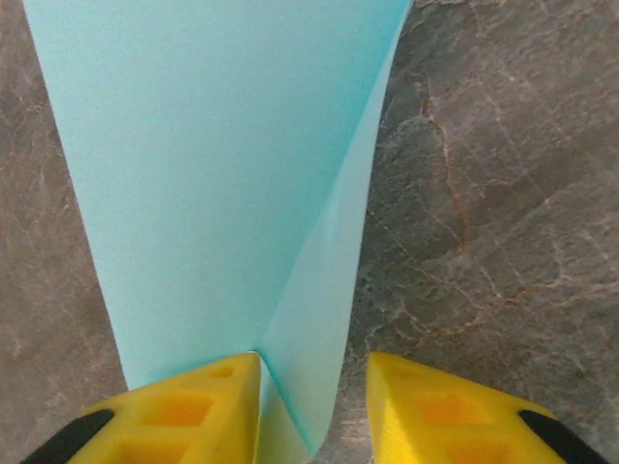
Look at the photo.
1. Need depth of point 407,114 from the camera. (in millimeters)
93 mm.
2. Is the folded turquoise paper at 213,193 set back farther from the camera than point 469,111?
Yes.
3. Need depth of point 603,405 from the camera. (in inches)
3.2 in.
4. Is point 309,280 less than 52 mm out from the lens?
No.
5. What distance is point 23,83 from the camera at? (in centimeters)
16.1 cm.
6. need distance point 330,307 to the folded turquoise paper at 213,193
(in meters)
0.051 m.
